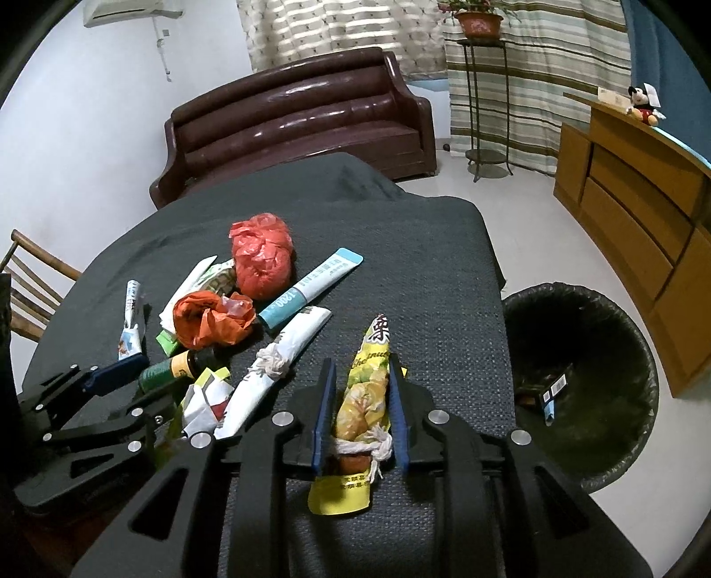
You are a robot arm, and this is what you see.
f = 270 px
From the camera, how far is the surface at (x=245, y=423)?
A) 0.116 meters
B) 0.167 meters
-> A
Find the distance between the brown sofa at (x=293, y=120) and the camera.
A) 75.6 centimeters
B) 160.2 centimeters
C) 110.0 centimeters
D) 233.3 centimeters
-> B
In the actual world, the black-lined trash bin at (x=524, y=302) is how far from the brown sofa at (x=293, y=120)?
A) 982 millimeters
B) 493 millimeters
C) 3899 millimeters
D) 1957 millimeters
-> D
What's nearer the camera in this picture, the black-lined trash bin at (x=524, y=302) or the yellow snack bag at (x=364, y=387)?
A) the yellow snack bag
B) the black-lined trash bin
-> A
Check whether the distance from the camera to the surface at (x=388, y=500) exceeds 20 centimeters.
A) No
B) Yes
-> A
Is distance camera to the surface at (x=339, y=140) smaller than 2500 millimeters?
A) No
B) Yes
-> B
